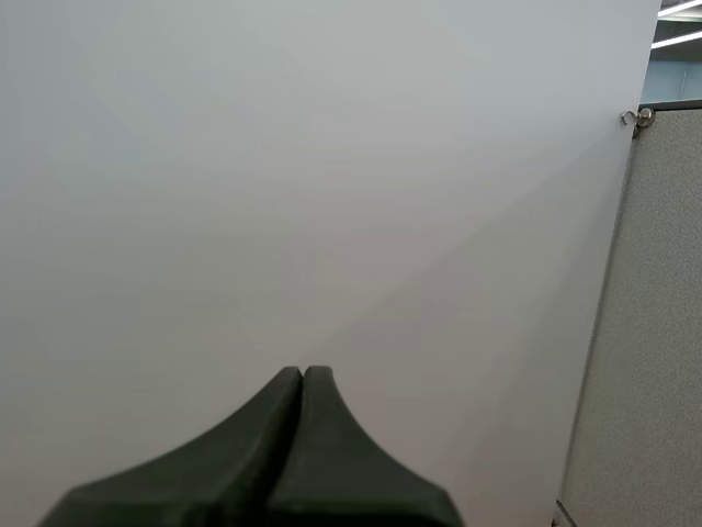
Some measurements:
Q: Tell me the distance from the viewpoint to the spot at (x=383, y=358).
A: 548mm
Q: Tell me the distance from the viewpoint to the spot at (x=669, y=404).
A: 472mm
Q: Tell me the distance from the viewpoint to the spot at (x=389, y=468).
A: 62mm
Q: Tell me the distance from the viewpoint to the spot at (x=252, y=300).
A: 500mm
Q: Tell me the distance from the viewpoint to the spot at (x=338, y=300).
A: 513mm
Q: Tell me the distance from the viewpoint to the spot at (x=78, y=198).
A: 437mm
